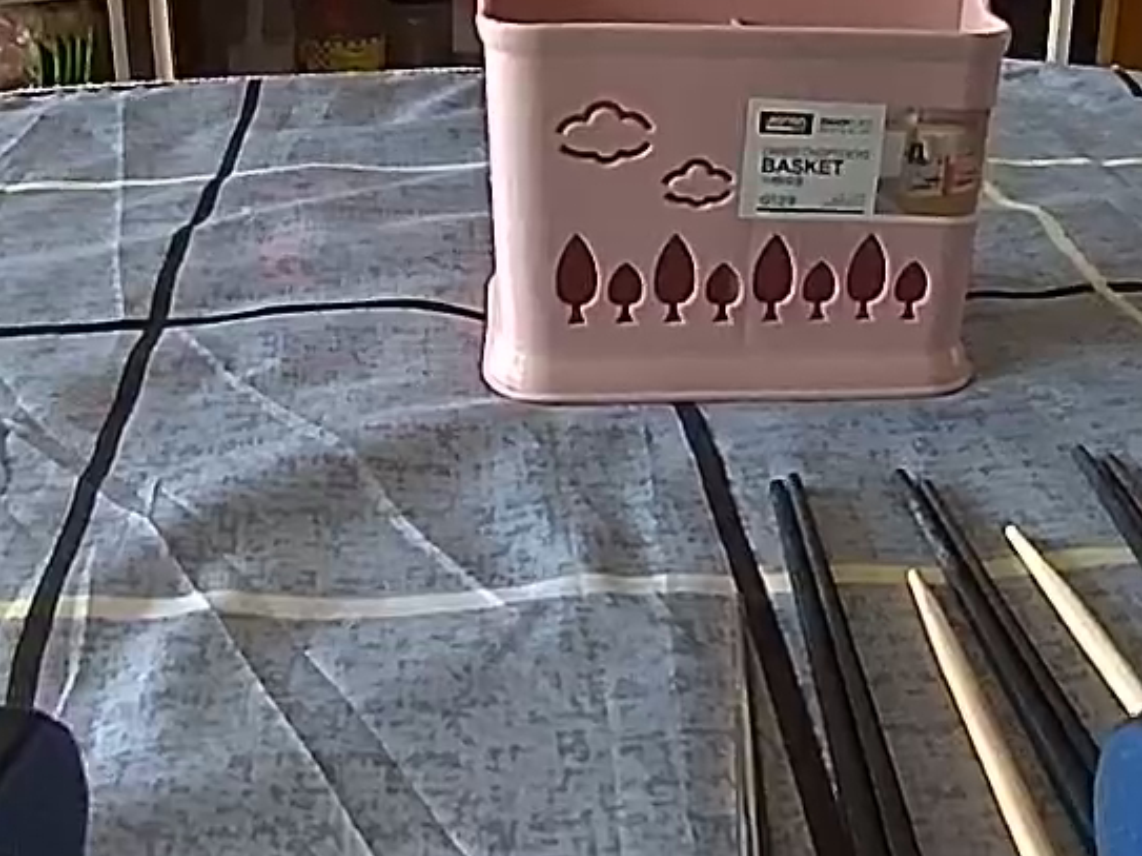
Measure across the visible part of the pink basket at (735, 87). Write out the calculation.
Physical size ≈ 13.7 cm
Edge pixels: (491, 139), (985, 139)
Apparent size = 985 − 491 = 494 px
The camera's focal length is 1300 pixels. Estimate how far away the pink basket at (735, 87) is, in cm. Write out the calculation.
Distance = focal length × physical size / apparent size = 1300 × 13.7 / 494 = 36.1 cm
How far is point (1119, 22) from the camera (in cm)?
149.5
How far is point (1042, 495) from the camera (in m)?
0.326
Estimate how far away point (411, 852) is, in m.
0.220
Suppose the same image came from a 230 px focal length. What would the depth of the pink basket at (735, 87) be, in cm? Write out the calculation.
Distance = focal length × physical size / apparent size = 230 × 13.7 / 494 = 6.4 cm
